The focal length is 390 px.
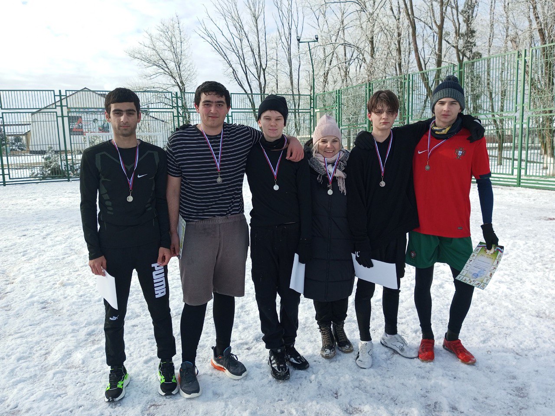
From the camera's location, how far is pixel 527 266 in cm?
480

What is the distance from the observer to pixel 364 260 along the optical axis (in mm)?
2844

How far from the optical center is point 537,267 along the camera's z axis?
4.77m

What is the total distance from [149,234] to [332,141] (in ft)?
4.86

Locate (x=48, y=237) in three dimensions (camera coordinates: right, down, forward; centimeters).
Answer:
(-411, 53, 703)

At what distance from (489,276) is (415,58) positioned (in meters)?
21.1

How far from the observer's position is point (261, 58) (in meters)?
32.7

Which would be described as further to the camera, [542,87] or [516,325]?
[542,87]

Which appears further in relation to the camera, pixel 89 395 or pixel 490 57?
pixel 490 57

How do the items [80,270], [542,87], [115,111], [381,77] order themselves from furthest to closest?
[381,77], [542,87], [80,270], [115,111]

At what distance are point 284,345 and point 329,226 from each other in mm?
969

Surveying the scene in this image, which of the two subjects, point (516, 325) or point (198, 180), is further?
point (516, 325)

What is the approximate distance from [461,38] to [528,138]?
45.9 feet

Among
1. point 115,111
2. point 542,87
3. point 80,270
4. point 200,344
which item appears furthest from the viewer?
point 542,87

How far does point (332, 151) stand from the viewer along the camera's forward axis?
2961 millimetres

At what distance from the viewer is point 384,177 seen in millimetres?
2873

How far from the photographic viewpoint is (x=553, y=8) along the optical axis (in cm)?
1513

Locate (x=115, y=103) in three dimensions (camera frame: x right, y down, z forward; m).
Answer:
(-1.07, -0.69, 2.57)

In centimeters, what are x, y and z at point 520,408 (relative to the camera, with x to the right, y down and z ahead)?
(150, 124, 241)

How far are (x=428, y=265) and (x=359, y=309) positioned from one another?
630mm

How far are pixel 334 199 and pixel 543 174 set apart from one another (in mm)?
11560

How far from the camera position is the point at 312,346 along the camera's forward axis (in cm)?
323

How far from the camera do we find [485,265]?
2.84 meters
